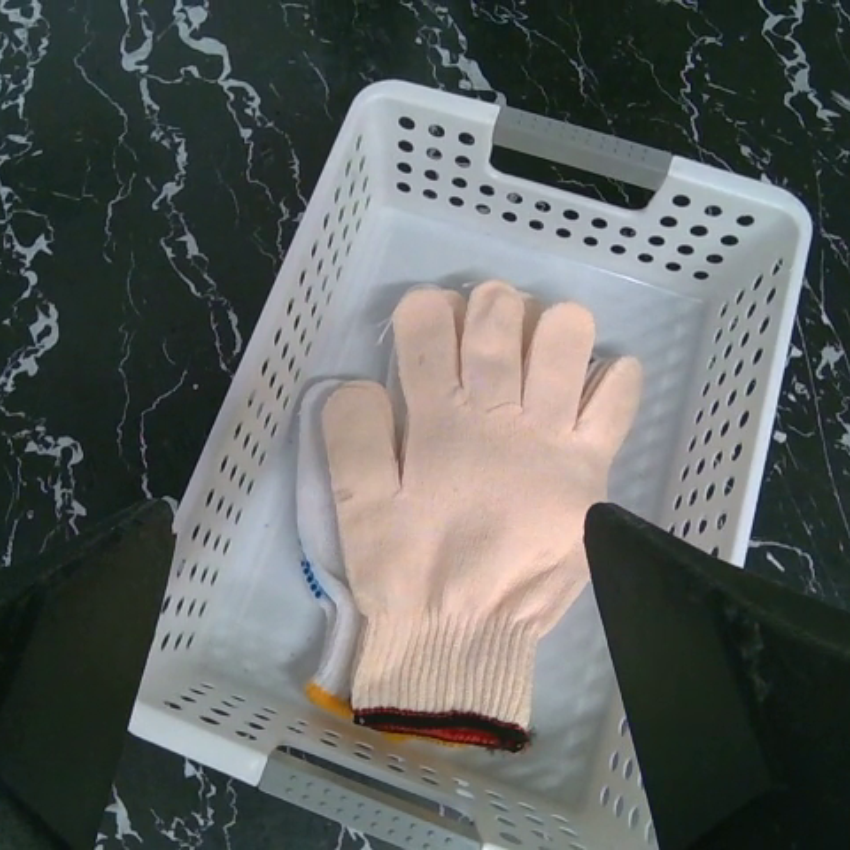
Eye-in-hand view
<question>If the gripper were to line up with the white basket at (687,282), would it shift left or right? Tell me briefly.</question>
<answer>From what I can see, right.</answer>
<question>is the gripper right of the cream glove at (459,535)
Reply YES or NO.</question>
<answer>NO</answer>
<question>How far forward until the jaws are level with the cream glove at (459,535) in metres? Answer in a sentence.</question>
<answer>The cream glove at (459,535) is 0.083 meters ahead.</answer>
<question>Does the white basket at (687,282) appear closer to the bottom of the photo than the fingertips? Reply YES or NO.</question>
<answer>NO.</answer>
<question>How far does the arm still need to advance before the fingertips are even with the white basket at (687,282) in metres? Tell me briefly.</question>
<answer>About 0.214 meters along the axis.</answer>
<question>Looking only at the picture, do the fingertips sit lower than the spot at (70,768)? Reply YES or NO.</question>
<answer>NO.</answer>
